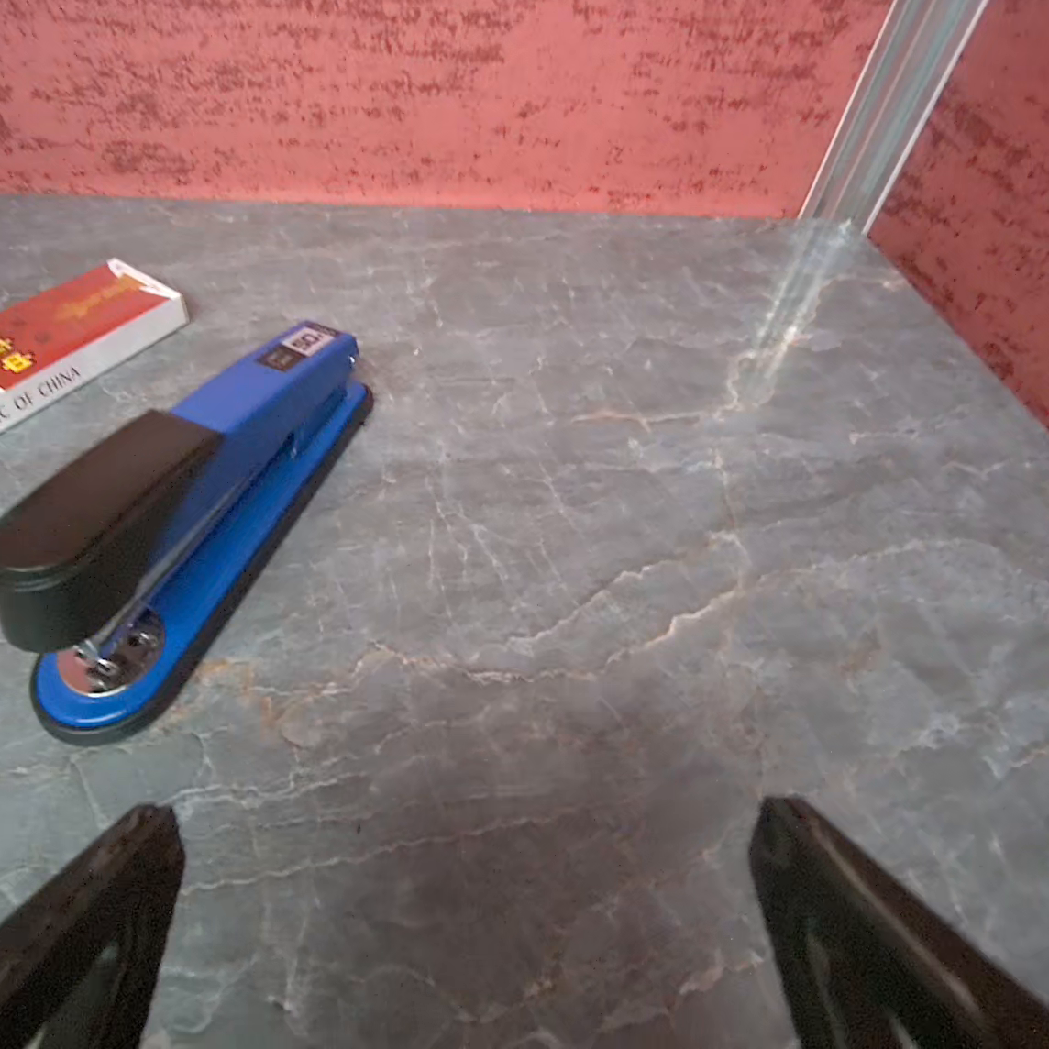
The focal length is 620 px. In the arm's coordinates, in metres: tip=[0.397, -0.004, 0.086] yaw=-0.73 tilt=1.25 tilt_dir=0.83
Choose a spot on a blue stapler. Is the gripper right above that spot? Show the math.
Blue stapler: pixel (124, 561)
Going straight down, the gripper lands at: (452, 950)
Offset right in the picture: about -0.084 m
Offset up in the picture: about 0.065 m
Picture right, in the arm's axes = (cos(yaw), sin(yaw)) = (cos(-0.73), sin(-0.73)) = (0.745, -0.667)
Picture up, in the arm's axes = (-sin(yaw), cos(yaw)) = (0.667, 0.745)
Move = offset right * picture right + offset up * picture up = -0.084 * (0.745, -0.667) + 0.065 * (0.667, 0.745) = (-0.019, 0.104) m
New position = tip + move = (0.397, -0.004) + (-0.019, 0.104) = (0.378, 0.100) m
Length of the move = sqrt((-0.019)^2 + 0.104^2) = 0.106 m
Lined up (within 0.02 m)? 0.106 >= 0.02, so no
